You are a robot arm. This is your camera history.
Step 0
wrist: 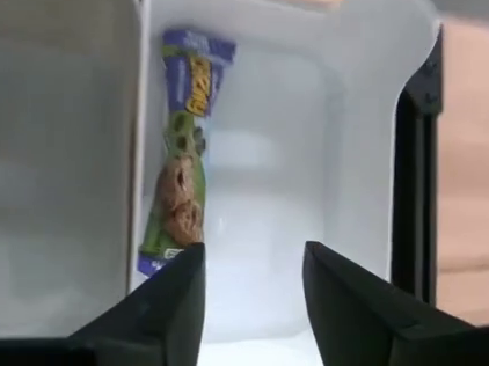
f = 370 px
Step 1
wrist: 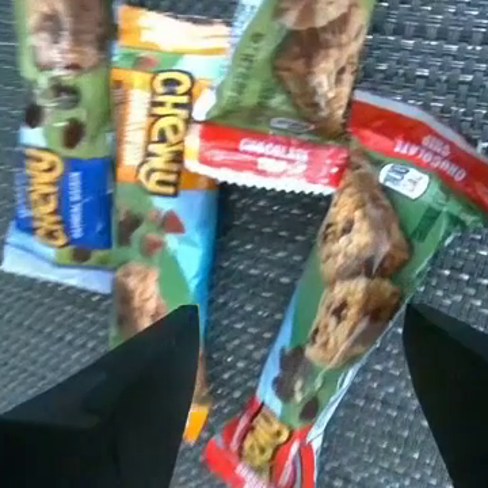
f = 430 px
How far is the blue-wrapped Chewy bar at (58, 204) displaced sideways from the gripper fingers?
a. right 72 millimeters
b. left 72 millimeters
b. left 72 millimeters
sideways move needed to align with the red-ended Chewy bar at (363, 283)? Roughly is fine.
Right 15 millimeters.
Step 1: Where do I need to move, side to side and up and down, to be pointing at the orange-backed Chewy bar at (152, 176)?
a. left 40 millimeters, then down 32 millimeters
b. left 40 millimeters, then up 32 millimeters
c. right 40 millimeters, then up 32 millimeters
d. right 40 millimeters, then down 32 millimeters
b. left 40 millimeters, then up 32 millimeters
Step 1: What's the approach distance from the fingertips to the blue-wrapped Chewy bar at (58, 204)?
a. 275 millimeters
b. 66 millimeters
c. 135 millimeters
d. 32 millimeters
d. 32 millimeters
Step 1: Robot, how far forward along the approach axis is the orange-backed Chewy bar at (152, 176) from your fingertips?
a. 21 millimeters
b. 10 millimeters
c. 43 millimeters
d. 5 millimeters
a. 21 millimeters
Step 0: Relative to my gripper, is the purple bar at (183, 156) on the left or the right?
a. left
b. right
a. left
